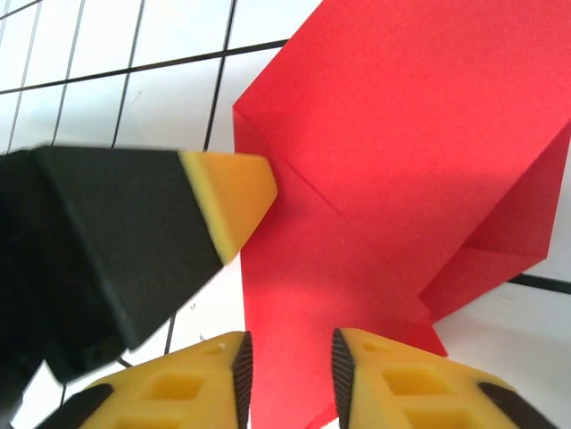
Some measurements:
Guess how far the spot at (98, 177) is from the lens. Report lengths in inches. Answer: 3.4 in
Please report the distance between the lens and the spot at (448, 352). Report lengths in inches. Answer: 5.0 in
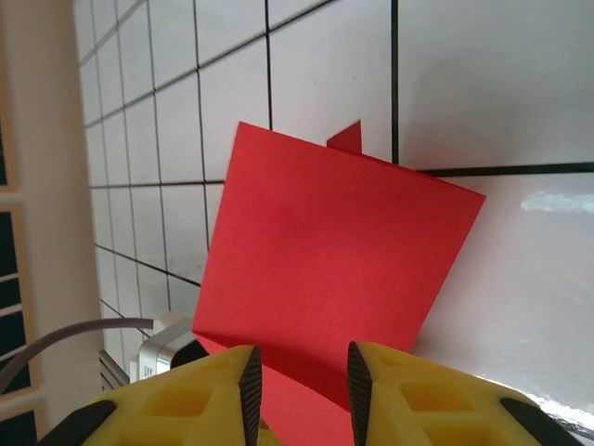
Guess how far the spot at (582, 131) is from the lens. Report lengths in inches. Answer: 5.1 in
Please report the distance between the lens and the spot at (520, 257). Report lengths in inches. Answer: 5.9 in
